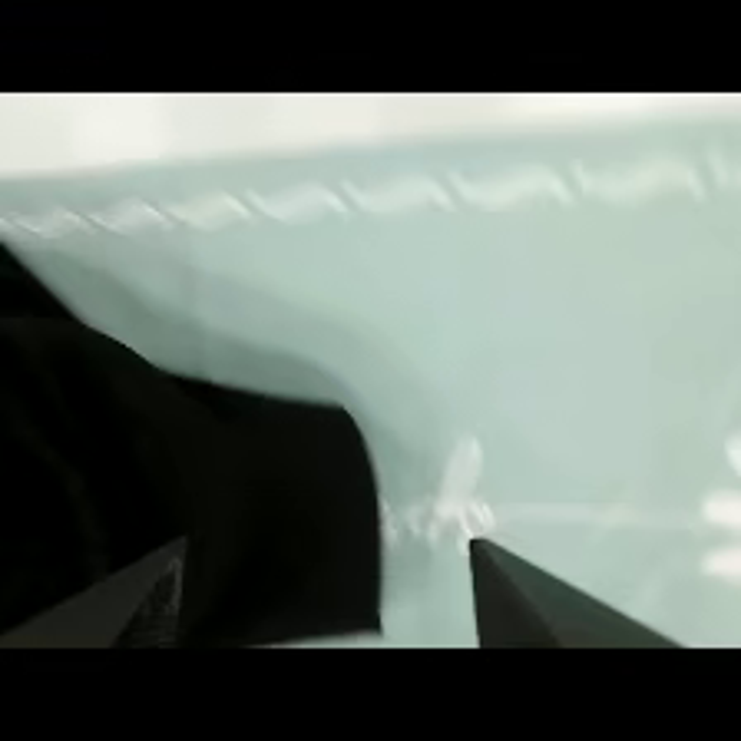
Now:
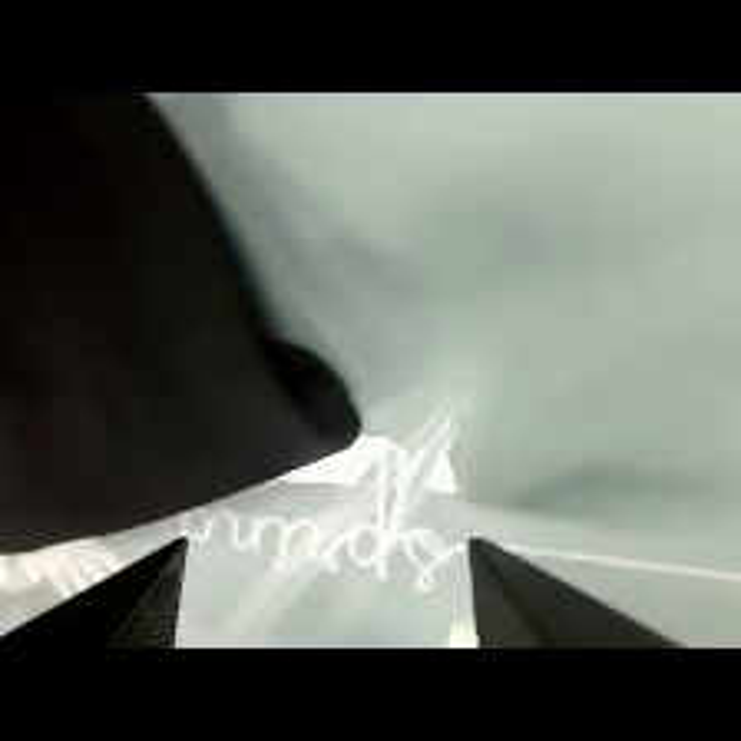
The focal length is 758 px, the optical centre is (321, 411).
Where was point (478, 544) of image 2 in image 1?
on the gripper
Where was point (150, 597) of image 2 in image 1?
on the gripper
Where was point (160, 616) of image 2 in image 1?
on the gripper
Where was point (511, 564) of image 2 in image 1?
on the gripper
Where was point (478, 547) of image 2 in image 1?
on the gripper
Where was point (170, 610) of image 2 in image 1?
on the gripper
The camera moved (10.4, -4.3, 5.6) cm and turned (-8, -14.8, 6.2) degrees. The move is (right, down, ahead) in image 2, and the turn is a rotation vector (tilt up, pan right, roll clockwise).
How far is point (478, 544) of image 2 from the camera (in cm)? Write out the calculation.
Match in image 1: it moves with the camera, so can't triangulate
Estimated depth ≈ 19.0 cm
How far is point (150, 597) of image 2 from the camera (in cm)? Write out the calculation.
Match in image 1: it moves with the camera, so can't triangulate
Estimated depth ≈ 16.2 cm
